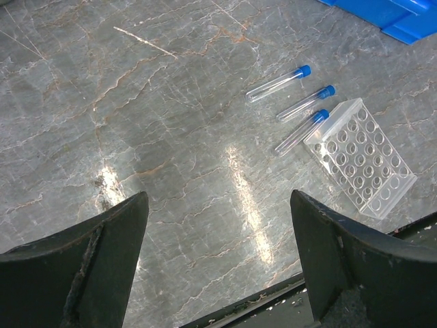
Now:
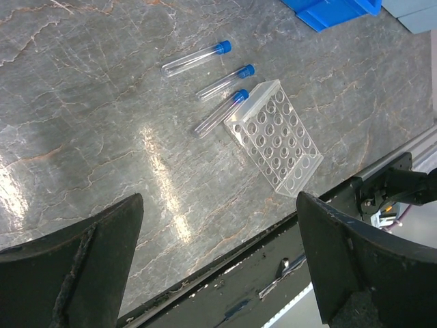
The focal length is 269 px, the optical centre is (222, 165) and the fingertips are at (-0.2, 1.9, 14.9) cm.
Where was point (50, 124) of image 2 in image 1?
[157, 145]
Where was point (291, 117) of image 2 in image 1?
[376, 135]
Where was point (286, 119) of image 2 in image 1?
[371, 138]
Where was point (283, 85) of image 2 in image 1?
[367, 103]
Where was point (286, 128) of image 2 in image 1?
[371, 146]
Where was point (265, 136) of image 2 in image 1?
[347, 154]
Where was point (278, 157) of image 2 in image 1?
[362, 176]
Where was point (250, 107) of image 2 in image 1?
[330, 126]
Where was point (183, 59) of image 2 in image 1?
[265, 86]
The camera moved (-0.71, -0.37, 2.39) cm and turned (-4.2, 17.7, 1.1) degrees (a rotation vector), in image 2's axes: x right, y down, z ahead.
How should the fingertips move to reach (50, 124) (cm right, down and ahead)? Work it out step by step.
In image 1: (157, 145)
Lens distortion: small
With the camera's turn undone = (157, 145) rotated by (4.2, -17.7, -1.1) degrees = (57, 123)
Disparity in x = 57 - 50 = 7 px, too small to triangulate
Depth ≈ 22.8 cm
Right of the camera ≈ -14.8 cm
Down from the camera ≈ -3.5 cm
From the fingertips = (right, down, depth) - fingertips = (-14.8, -3.5, 22.8) - (-0.2, 1.9, 14.9) = (-14.6, -5.4, 7.9) cm
Between the fingers? no
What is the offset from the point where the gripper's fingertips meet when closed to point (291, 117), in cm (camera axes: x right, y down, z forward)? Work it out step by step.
In image 1: (376, 135)
Lens distortion: small, but there's too little parallax to triangulate reliably
Depth ≈ 33.5 cm
Right of the camera = (x - centre x) × depth / focal length = (291 - 222) × 33.5 / 269 = 8.6 cm
Down from the camera = (y - centre y) × depth / focal length = (117 - 165) × 33.5 / 269 = -6.0 cm
From the fingertips = (right, down, depth) - fingertips = (8.6, -6.0, 33.5) - (-0.2, 1.9, 14.9) = (8.8, -7.9, 18.6) cm
Between the fingers? no
